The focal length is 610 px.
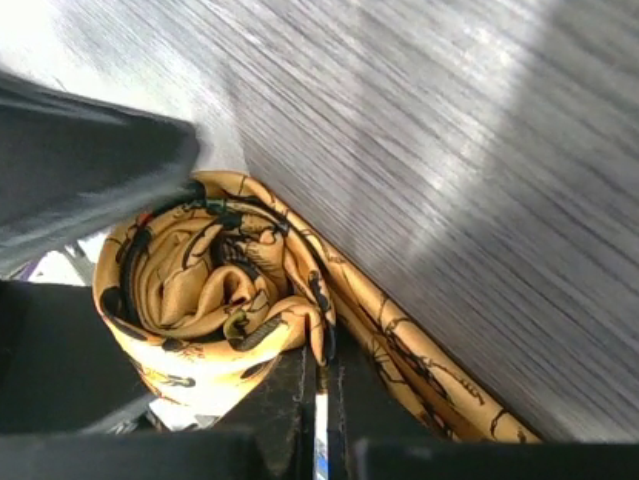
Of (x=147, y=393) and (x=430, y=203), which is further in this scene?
(x=147, y=393)

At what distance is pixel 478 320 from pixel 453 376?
0.018m

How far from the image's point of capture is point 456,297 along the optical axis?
97 mm

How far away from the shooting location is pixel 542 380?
0.302 ft

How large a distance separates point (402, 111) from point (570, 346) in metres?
0.039

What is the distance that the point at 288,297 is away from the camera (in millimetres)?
133

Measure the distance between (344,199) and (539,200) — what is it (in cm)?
4.5

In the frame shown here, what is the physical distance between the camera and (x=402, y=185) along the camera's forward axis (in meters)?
0.089

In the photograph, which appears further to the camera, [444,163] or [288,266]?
[288,266]

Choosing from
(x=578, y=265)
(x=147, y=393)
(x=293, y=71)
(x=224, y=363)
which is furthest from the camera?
(x=147, y=393)

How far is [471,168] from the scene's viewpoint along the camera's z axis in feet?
0.241

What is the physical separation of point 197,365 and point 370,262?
40 mm

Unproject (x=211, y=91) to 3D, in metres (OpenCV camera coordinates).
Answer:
(-0.022, -0.030, 0.125)

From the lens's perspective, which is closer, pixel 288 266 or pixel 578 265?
pixel 578 265

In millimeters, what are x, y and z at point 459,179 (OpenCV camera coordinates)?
(18, -8, 77)

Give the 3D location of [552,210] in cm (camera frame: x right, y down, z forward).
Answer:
(2.6, -0.3, 6.7)

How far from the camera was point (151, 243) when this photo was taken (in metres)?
0.137

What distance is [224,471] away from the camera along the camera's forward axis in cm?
3.5

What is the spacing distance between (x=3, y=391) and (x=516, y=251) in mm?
155

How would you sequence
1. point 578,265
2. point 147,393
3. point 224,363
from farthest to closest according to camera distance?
1. point 147,393
2. point 224,363
3. point 578,265

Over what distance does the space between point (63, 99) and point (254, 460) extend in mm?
95

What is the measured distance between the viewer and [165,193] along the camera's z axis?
0.367 feet

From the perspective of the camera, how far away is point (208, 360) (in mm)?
120
